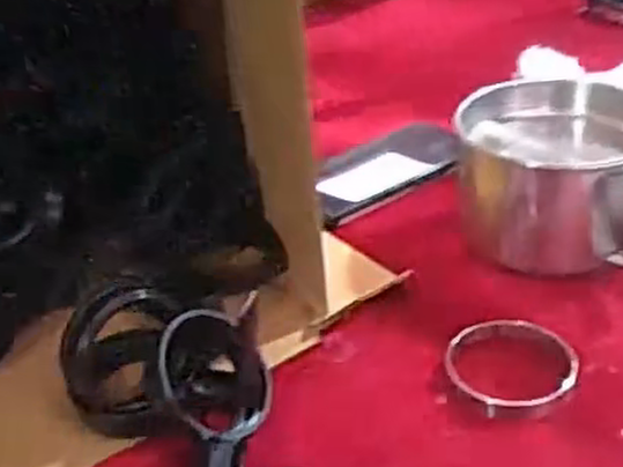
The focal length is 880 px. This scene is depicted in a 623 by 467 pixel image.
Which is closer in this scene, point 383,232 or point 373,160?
point 383,232

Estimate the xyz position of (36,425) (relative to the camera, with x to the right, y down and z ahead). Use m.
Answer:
(-0.181, 0.127, 0.576)

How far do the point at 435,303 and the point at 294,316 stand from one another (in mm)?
91

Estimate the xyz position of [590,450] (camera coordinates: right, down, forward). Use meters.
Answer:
(0.142, 0.111, 0.447)

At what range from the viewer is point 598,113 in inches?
23.89

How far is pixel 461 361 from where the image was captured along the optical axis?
499 mm

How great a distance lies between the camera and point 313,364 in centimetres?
51.6

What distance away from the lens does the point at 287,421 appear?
0.475 m

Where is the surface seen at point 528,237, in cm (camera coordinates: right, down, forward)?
(14.0, 0.3, 56.9)

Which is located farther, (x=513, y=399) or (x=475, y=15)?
(x=475, y=15)

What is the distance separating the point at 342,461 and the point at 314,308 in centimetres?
11.6

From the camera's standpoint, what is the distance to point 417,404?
0.489 metres

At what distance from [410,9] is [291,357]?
748mm

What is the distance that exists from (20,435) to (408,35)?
28.72 inches

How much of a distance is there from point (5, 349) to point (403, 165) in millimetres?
321

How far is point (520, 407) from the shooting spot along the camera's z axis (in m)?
0.482

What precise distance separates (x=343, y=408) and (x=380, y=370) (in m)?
0.038

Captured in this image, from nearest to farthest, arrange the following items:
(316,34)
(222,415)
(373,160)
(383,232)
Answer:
(222,415) < (383,232) < (373,160) < (316,34)

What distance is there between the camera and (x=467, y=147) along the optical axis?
586 millimetres

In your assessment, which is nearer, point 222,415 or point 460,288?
point 222,415

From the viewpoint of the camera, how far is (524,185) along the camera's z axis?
0.568 m

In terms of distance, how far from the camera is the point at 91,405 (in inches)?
18.25

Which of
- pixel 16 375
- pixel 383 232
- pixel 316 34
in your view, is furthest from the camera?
pixel 316 34
